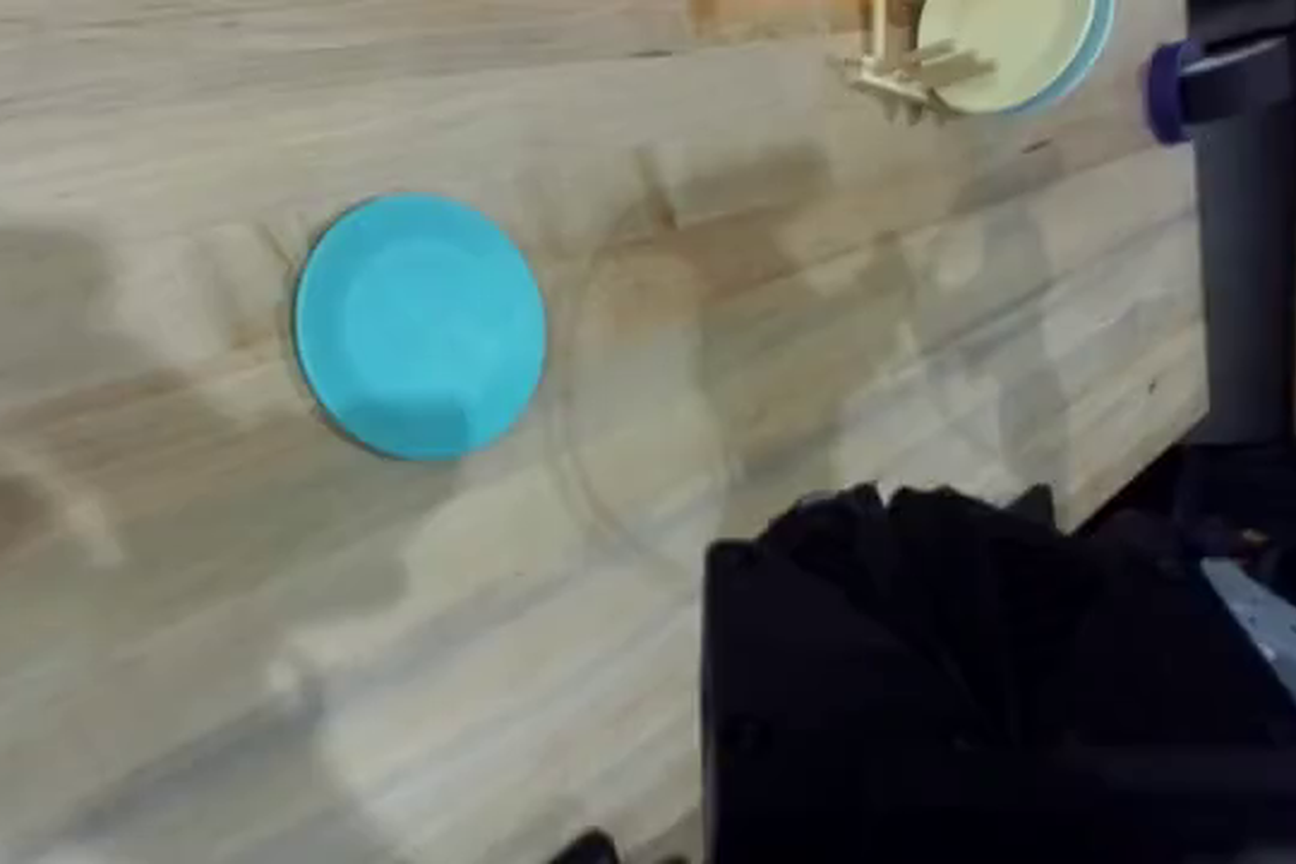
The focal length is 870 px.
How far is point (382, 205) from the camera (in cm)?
36.9
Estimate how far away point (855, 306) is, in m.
0.587
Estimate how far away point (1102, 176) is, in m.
0.811
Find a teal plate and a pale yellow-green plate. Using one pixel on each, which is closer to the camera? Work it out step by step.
Teal plate: at (421, 315), depth ≈ 38.6 cm
Pale yellow-green plate: at (1023, 34), depth ≈ 55.3 cm
Compare the depths: 38.6 < 55.3
Closer: teal plate
